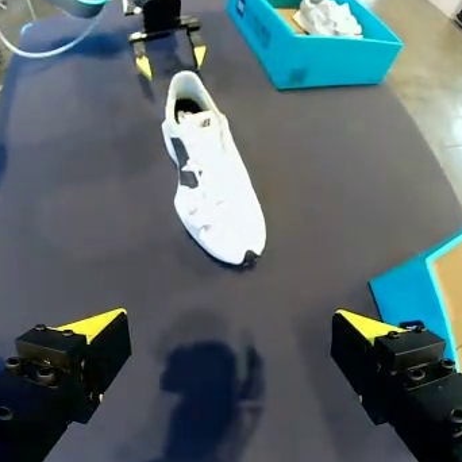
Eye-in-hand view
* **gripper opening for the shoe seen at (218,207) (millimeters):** 93
